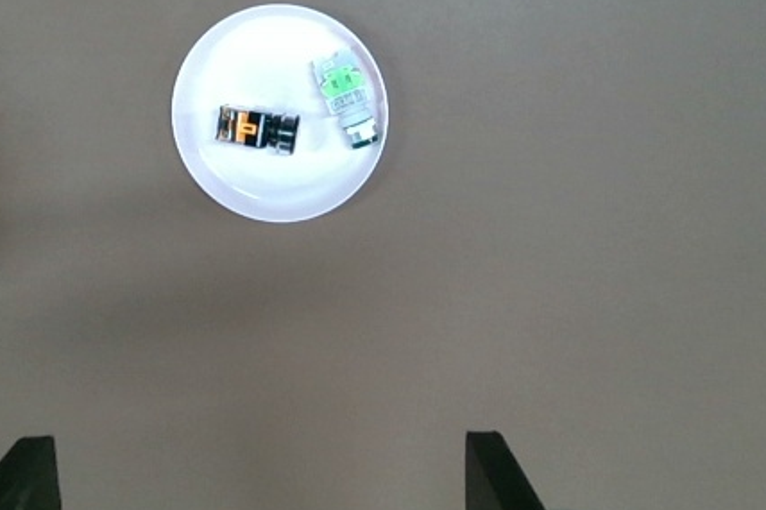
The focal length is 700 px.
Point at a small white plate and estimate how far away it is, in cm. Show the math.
Position in the image: (253, 61)
Endpoints: (172, 113), (387, 113)
Span in the image = 387 − 172 = 215 px
Real span ≈ 18.4 cm
Distance = focal length × real span ÷ span in the image = 700 × 18.4 ÷ 215 = 59.9 cm
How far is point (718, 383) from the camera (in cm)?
62.1
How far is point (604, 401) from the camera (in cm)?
63.2
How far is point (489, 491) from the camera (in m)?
0.13
